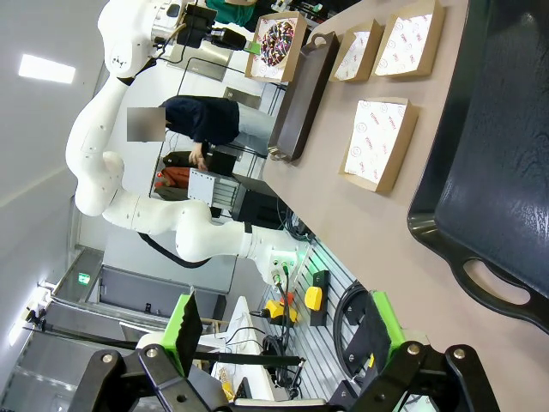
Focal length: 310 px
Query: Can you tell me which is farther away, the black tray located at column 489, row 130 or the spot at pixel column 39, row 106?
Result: spot at pixel column 39, row 106
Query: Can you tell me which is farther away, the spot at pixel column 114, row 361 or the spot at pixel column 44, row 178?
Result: spot at pixel column 44, row 178
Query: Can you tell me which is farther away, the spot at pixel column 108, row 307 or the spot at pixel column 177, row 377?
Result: spot at pixel column 108, row 307
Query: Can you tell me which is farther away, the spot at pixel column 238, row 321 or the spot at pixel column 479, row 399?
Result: spot at pixel column 238, row 321
